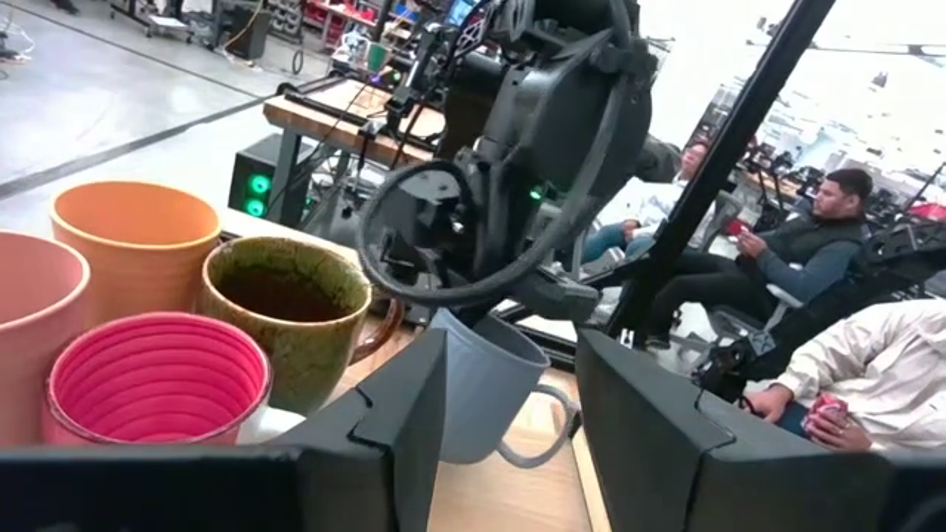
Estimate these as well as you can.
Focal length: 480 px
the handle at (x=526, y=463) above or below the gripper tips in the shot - below
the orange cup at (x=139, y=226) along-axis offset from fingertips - 0.204 m
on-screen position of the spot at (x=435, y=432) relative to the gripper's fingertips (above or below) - below
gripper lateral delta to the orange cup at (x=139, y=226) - 0.232 m to the left
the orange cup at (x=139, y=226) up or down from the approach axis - down
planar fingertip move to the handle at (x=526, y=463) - 0.029 m to the right and 0.216 m down
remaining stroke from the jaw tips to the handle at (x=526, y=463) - 0.205 m
